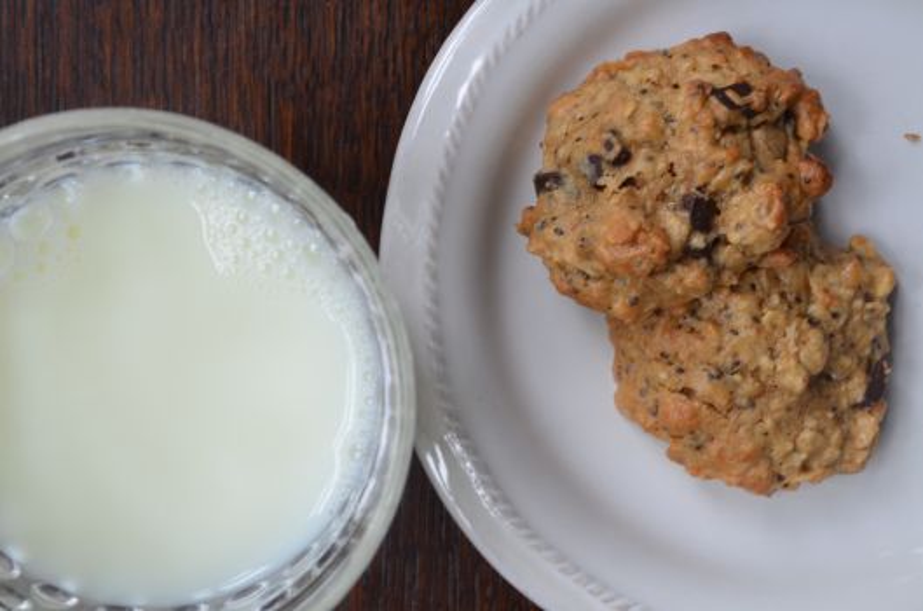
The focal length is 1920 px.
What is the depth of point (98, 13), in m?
0.42
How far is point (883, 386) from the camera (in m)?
0.41
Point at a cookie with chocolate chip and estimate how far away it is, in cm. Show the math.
Pixel: (672, 173)
Endpoints: (543, 260), (805, 86)
Size in the image = √((805 − 543)² + (260 − 86)²) = 315 px
True size ≈ 6.3 cm
Distance = focal length × true size / size in the image = 1920 × 6.3 / 315 = 38.4 cm
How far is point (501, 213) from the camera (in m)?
0.42
